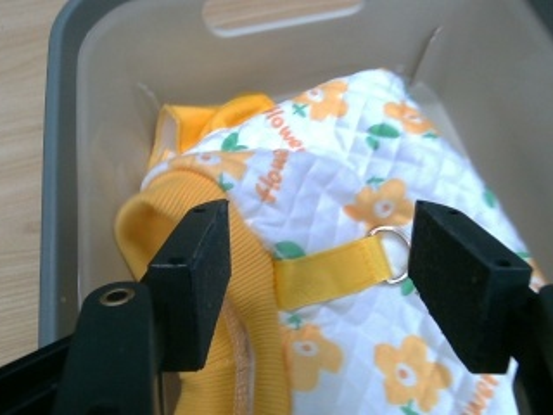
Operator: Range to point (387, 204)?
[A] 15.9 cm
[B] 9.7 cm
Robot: [A] 15.9 cm
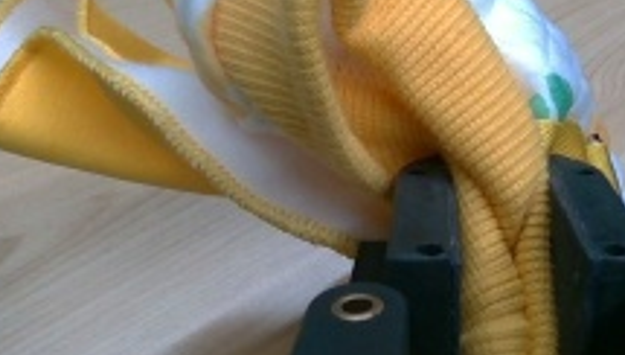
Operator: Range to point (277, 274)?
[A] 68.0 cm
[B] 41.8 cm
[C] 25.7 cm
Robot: [C] 25.7 cm
